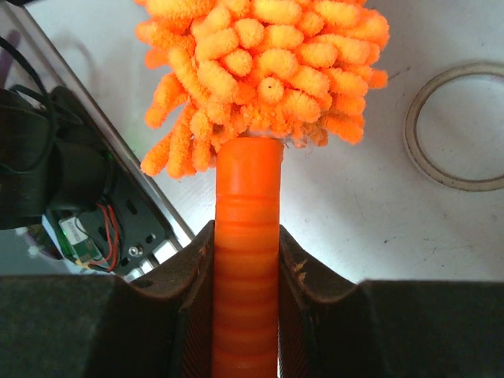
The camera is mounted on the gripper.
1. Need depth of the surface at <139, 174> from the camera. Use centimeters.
30.0 centimeters
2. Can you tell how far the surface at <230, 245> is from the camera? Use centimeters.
11.0 centimeters
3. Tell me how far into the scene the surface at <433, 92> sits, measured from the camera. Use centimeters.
23.3 centimeters
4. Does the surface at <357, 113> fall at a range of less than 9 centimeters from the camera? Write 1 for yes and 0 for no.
0
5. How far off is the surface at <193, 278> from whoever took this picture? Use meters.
0.081 meters
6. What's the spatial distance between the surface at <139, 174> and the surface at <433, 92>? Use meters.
0.260 meters
